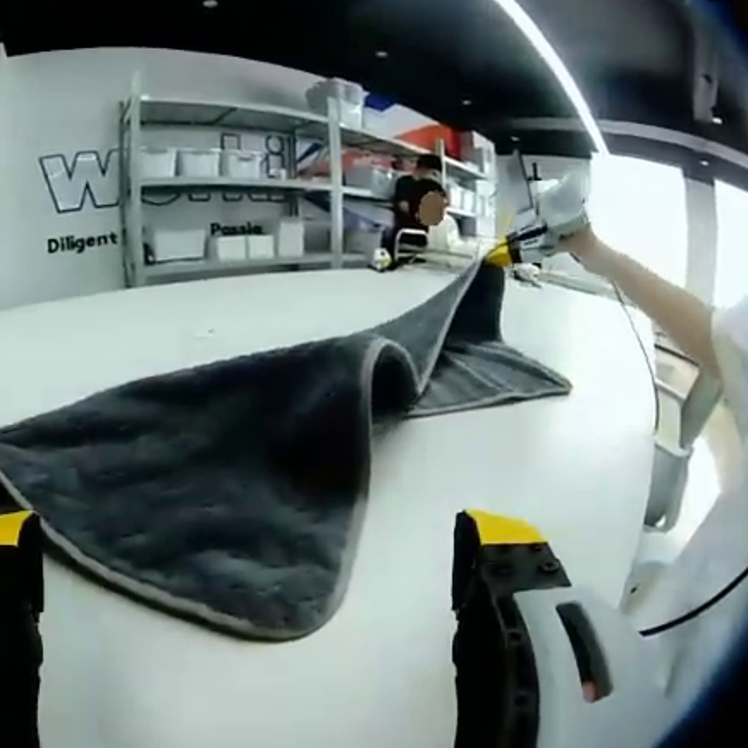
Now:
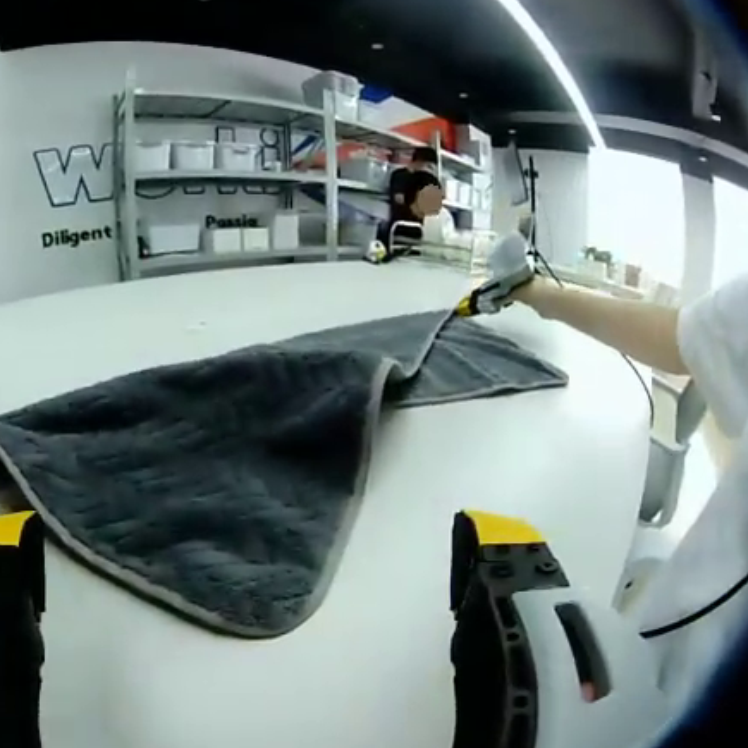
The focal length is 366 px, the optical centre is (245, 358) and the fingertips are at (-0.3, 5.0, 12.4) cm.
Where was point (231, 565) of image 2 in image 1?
[251, 572]
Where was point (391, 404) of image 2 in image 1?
[398, 414]
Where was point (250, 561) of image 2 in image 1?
[269, 566]
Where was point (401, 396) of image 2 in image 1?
[408, 406]
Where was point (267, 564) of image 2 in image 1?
[286, 568]
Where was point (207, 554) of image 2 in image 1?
[225, 563]
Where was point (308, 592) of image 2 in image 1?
[330, 591]
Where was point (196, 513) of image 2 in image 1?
[208, 523]
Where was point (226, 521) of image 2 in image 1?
[239, 530]
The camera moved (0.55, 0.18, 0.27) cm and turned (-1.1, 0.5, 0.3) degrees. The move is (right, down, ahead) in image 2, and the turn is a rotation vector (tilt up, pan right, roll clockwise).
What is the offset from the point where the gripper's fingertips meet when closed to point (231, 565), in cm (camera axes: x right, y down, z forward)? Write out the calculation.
Match in image 1: (251, 572)
Lens distortion: too large to triangulate
Depth ≈ 15.6 cm
Right of the camera ≈ -0.7 cm
Down from the camera ≈ 10.0 cm
From the fingertips = (right, down, depth) - fingertips = (-0.7, 10.0, 15.6) - (-0.3, 5.0, 12.4) = (-0.4, 5.0, 3.2) cm
Is that point where the fingertips would close? no
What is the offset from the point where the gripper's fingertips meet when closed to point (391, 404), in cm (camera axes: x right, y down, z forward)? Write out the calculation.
Match in image 1: (398, 414)
Lens distortion: small
Corrected for the turn = (398, 414) rotated by (1.1, -0.5, -0.3) degrees = (394, 406)
Disparity in x = 394 - 391 = 3 px, too small to triangulate
Depth ≈ 31.1 cm
Right of the camera ≈ 13.2 cm
Down from the camera ≈ 4.2 cm
From the fingertips = (right, down, depth) - fingertips = (13.2, 4.2, 31.1) - (-0.3, 5.0, 12.4) = (13.5, -0.8, 18.7) cm
Is that point where the fingertips would close? no
